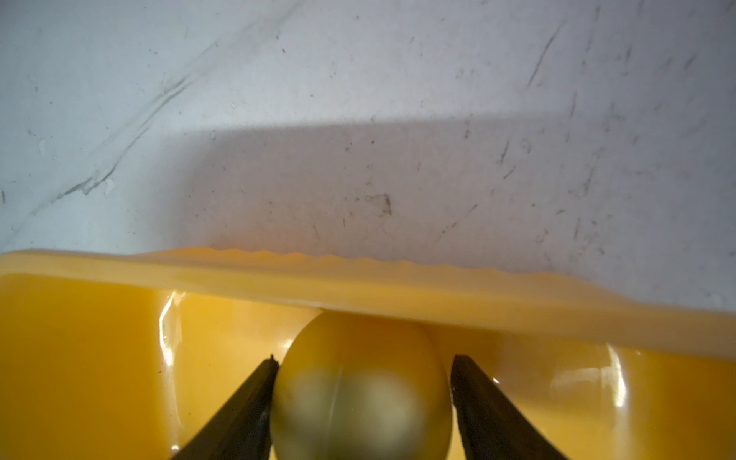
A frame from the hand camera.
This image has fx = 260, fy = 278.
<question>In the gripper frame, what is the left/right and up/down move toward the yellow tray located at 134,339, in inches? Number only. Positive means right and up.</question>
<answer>-4.8, -0.9</answer>
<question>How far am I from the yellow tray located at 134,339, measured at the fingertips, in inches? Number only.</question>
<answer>5.0</answer>
